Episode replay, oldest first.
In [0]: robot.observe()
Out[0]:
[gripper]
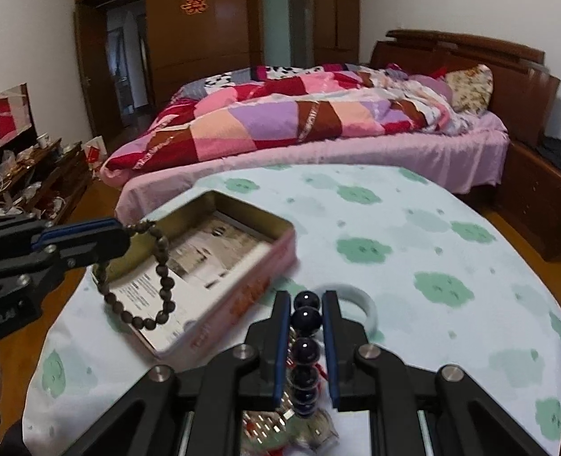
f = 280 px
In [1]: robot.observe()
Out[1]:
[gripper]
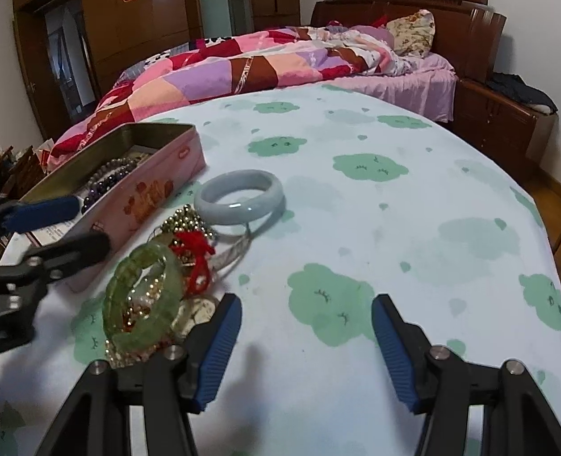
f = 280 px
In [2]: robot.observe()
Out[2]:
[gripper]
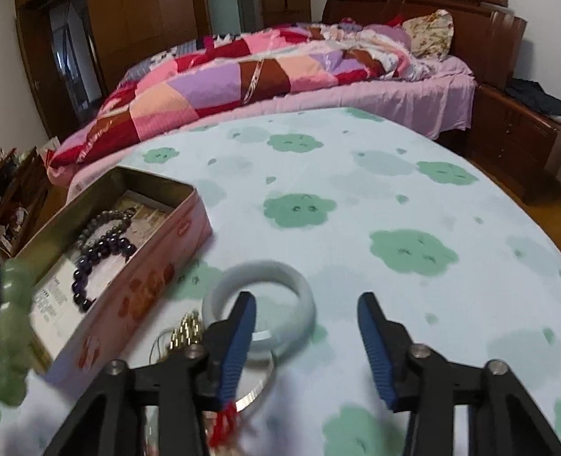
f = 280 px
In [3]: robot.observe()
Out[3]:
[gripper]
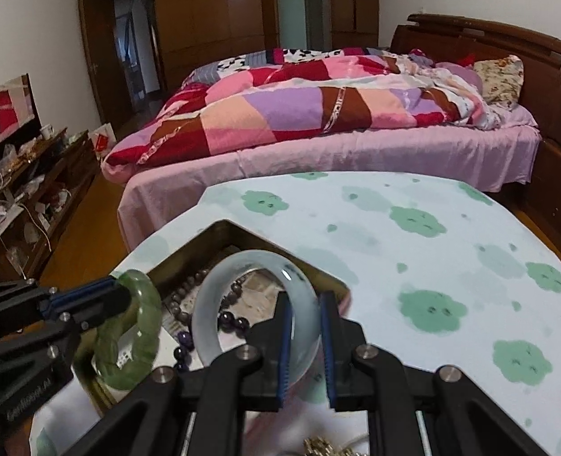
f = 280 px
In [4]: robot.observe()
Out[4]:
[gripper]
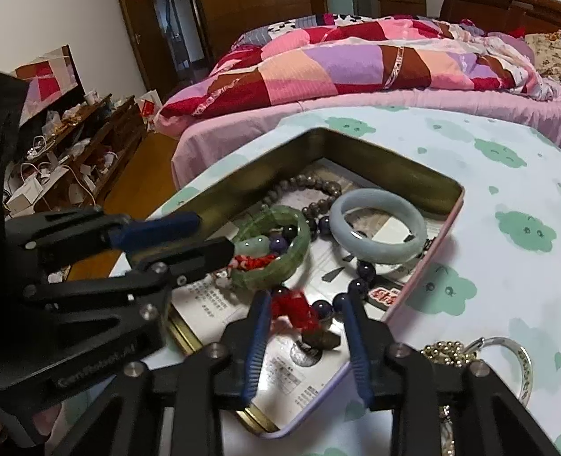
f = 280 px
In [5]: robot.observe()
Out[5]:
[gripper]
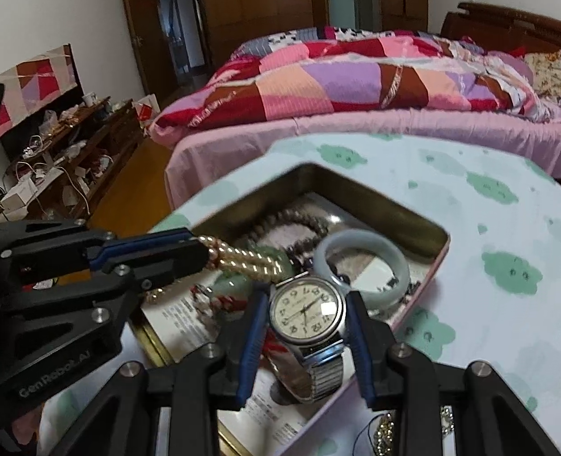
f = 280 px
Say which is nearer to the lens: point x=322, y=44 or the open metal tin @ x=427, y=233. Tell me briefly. The open metal tin @ x=427, y=233 is nearer the lens.
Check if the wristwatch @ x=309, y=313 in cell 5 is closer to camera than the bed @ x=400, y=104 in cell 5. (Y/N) Y
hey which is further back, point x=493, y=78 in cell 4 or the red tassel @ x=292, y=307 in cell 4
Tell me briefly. Point x=493, y=78 in cell 4 is further.
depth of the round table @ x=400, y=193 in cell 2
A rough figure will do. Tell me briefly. That's 9in.
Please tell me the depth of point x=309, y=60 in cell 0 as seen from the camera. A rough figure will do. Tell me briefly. Approximately 114in.
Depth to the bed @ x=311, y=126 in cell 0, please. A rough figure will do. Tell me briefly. Estimated at 38in.
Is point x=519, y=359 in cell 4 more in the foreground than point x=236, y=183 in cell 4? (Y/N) Y
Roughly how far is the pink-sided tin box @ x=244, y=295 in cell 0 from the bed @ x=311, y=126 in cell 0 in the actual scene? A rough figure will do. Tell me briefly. About 34in apart.
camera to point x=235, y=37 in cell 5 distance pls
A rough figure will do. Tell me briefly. 100in or so.
